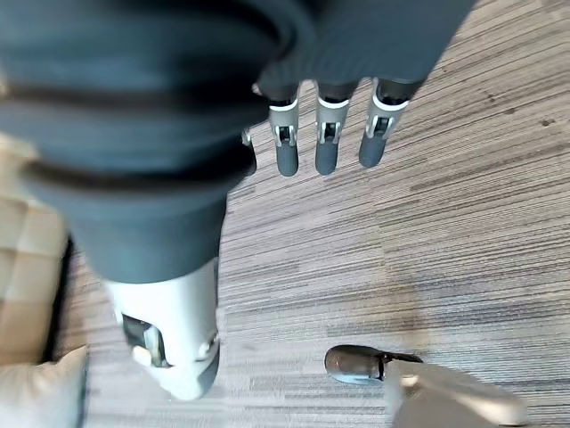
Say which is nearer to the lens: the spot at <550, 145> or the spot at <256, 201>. the spot at <550, 145>
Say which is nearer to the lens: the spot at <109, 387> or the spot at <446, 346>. the spot at <446, 346>
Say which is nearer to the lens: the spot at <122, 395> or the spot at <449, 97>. the spot at <449, 97>
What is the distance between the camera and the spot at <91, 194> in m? ~0.048 metres
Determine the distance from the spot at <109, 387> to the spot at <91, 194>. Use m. ~1.119 metres
